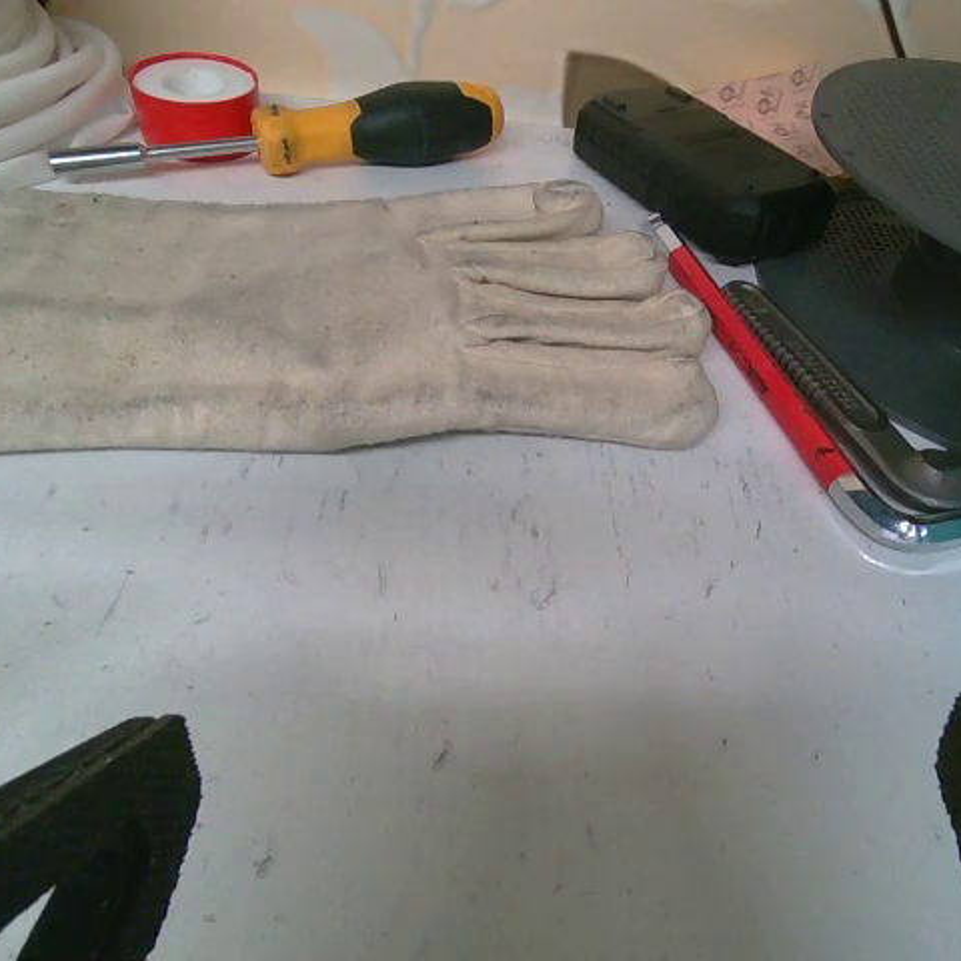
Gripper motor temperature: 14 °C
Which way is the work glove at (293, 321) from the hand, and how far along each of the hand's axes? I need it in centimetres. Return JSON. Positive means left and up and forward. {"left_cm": 7.9, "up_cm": 1.0, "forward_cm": 15.5}
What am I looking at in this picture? A scuffed white surface holds a beige fabric glove, a yellow and black screwdriver, a red and white roll and various other tools and items, with dark gripper fingers showing at the edges.
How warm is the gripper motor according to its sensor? The gripper motor temperature reads 14 °C.
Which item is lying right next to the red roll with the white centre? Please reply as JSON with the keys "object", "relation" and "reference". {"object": "yellow and black screwdriver", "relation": "next to", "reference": "red roll with white centre"}
